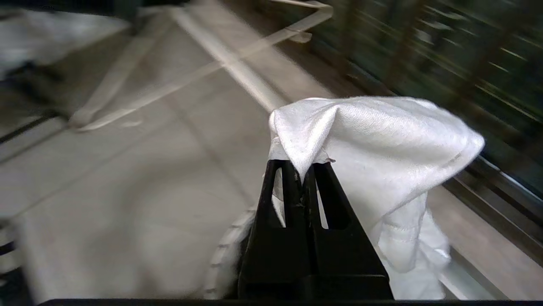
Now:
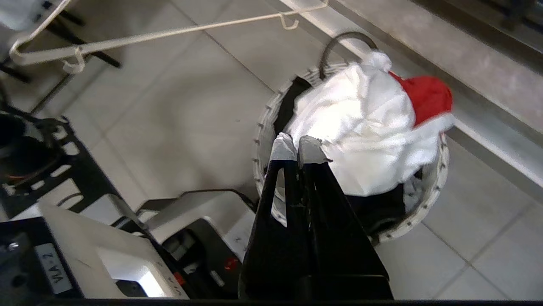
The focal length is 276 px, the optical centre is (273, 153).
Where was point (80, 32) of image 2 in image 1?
[51, 89]
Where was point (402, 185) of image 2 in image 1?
out of view
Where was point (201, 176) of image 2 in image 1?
[141, 277]
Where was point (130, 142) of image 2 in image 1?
[67, 220]
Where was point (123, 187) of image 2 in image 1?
[38, 277]
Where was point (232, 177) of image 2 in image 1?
[179, 284]
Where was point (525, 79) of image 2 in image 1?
[494, 237]
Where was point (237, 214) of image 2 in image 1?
out of view
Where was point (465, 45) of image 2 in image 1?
[437, 192]
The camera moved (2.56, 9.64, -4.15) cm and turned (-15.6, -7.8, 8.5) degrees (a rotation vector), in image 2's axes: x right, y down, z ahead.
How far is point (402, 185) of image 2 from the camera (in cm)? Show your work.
Same point in image 1: out of view, so can't triangulate
Depth by eye ≈ 51.7 cm
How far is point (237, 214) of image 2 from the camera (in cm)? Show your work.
Same point in image 1: out of view, so can't triangulate
Depth by eye ≈ 65.0 cm
